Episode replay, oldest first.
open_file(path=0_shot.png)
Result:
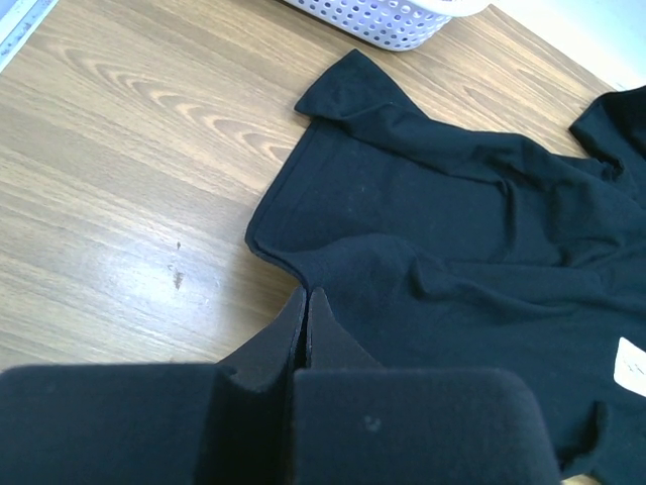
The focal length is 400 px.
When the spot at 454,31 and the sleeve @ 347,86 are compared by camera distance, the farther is the spot at 454,31.
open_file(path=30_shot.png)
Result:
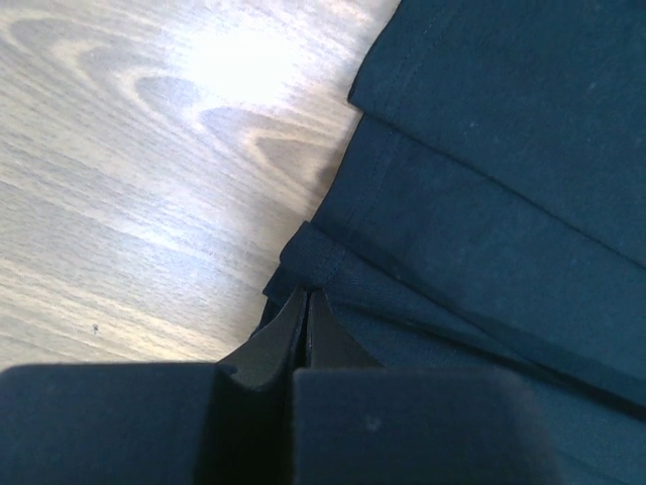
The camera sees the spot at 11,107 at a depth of 14.8 cm.
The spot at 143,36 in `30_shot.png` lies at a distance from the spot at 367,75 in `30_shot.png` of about 8.5 cm.
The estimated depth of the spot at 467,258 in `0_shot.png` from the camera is 37.2 cm.
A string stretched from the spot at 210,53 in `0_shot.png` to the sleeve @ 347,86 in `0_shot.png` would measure 12.3 cm.
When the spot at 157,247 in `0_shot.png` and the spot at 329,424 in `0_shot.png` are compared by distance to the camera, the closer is the spot at 329,424 in `0_shot.png`.
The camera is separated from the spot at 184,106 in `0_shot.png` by 31.7 cm.
